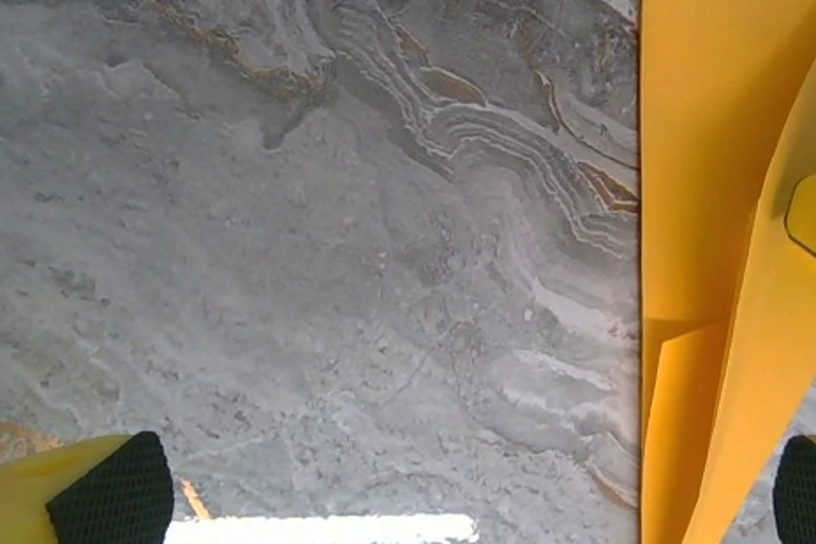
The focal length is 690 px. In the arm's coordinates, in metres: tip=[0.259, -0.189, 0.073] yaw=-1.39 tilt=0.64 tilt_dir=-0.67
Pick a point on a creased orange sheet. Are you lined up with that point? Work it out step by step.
Creased orange sheet: pixel (753, 50)
Spot straight below the gripper: (332, 369)
Offset right in the picture ≈ 0.122 m
Offset up in the picture ≈ 0.076 m
Picture right, in the arm's axes = (cos(yaw), sin(yaw)) = (cos(-1.39), sin(-1.39)) = (0.180, -0.984)
Picture up, in the arm's axes = (-sin(yaw), cos(yaw)) = (0.984, 0.180)
Move = offset right × picture right + offset up × picture up = 0.122 × (0.180, -0.984) + 0.076 × (0.984, 0.180) = (0.097, -0.106) m
Goal = tip + move = (0.259, -0.189) + (0.097, -0.106) = (0.356, -0.295) m
Length of the move = √(0.097² + (-0.106)²) = 0.144 m
Lined up (within 0.02 m)? 0.144 ≥ 0.02, so no
